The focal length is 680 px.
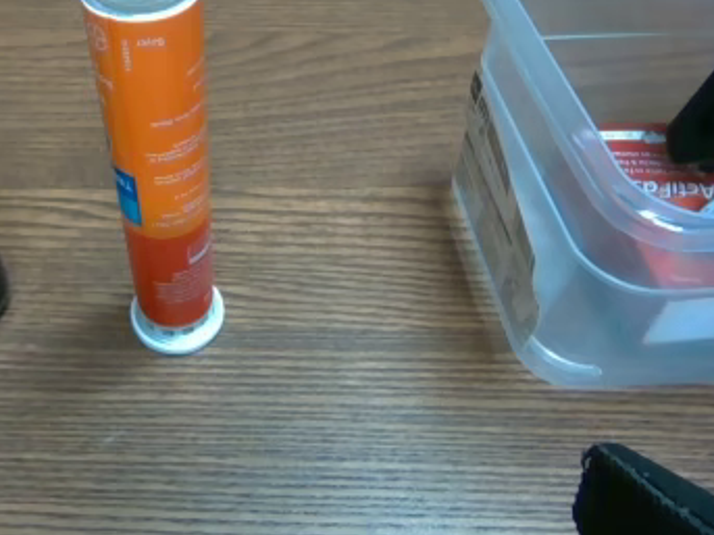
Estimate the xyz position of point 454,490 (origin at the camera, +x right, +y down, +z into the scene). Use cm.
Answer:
(3.0, 7.1, 22.6)

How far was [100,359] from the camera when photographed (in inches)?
9.19

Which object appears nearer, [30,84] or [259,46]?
[30,84]

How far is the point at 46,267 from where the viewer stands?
253 mm

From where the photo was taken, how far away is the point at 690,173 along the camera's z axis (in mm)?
282

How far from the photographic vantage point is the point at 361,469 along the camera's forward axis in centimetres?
22.5

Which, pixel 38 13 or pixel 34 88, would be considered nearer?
pixel 34 88

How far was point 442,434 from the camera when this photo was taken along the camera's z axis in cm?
23.7

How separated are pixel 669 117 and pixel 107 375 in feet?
0.88

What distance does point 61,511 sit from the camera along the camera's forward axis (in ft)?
0.66

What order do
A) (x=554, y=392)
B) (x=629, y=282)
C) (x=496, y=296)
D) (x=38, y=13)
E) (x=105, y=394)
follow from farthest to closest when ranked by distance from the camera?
(x=38, y=13) > (x=496, y=296) > (x=554, y=392) > (x=105, y=394) > (x=629, y=282)

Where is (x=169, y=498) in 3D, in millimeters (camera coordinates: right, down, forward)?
(-59, 72, 209)

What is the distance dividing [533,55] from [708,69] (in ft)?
0.45

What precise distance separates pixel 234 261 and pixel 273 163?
0.06 meters

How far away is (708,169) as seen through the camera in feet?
0.87

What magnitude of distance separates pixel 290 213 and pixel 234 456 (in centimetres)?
10.9

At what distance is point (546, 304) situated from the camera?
227mm

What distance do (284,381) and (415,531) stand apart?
0.208 feet

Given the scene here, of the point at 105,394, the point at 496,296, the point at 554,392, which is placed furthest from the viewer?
the point at 496,296

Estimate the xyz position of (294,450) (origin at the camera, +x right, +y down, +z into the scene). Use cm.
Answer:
(-2.1, 6.0, 22.5)

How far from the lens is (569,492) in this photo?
0.23 metres

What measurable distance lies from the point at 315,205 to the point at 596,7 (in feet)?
0.43

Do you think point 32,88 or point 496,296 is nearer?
point 496,296
